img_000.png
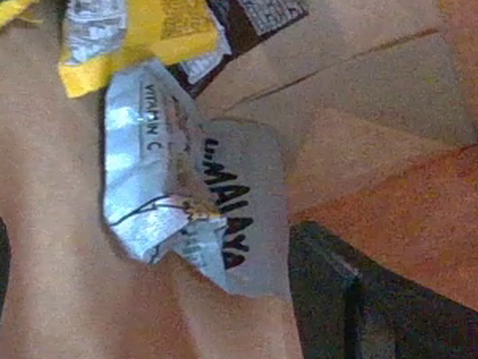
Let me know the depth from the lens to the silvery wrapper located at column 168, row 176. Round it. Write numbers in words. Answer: Twenty-two centimetres
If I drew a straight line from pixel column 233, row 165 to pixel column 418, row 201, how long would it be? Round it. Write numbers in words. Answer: Nine centimetres
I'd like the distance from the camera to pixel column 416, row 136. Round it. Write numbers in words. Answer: Twenty-nine centimetres
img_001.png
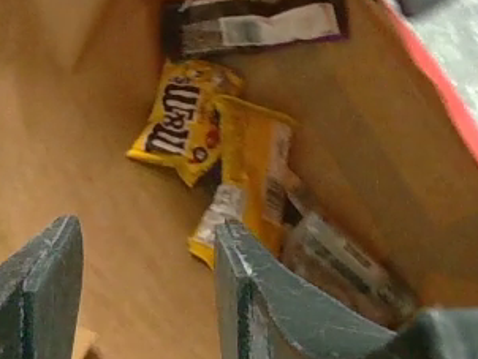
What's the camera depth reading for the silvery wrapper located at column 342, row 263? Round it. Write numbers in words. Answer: Forty-one centimetres
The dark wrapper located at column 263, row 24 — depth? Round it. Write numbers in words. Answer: Forty-four centimetres
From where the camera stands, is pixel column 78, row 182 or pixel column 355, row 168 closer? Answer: Pixel column 78, row 182
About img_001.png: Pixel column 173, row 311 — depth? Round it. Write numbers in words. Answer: Thirty-one centimetres
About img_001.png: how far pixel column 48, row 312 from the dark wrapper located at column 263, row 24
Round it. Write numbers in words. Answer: Thirty-six centimetres
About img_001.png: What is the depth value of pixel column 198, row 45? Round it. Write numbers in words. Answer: Forty-five centimetres
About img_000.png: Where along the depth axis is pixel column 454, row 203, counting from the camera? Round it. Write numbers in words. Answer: Twenty-eight centimetres
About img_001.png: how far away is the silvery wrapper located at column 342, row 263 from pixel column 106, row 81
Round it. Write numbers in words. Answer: Nineteen centimetres
